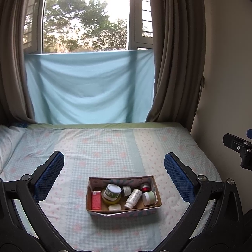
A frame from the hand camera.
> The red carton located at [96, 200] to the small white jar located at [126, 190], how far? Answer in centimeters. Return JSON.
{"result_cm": 15.0}
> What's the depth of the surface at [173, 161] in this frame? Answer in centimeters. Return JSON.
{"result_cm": 10.5}
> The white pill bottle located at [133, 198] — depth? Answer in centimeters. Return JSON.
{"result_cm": 48.1}
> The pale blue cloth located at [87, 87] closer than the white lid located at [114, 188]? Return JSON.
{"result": false}
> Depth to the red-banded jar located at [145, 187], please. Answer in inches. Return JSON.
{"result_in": 21.0}
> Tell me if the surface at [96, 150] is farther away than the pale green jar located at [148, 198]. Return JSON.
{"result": true}
